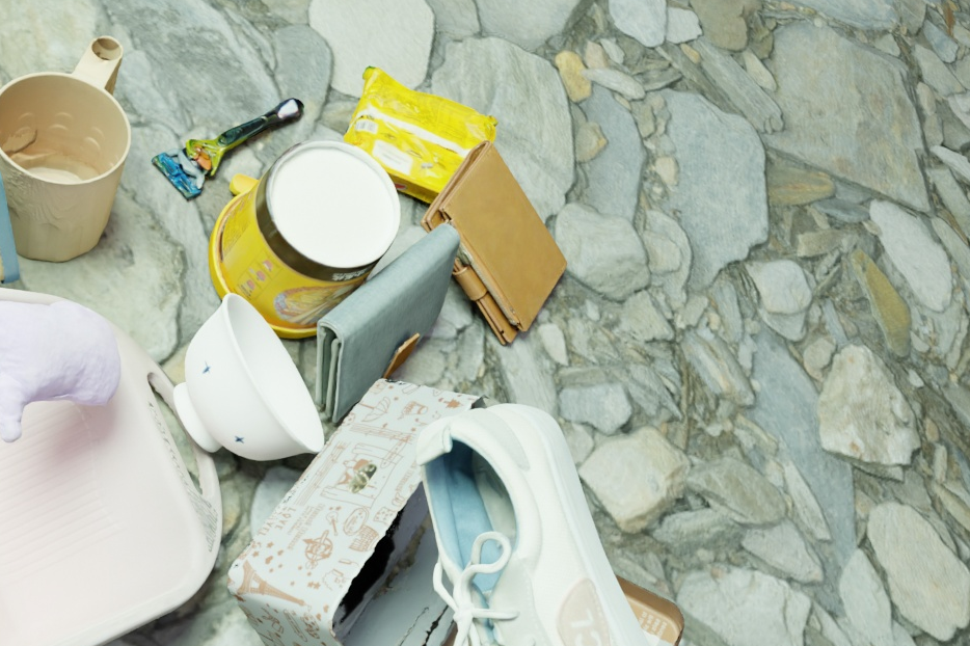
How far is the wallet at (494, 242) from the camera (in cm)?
76.2
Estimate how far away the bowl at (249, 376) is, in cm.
61.9
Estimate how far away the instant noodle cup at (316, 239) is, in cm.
66.4
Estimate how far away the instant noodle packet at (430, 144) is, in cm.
79.9
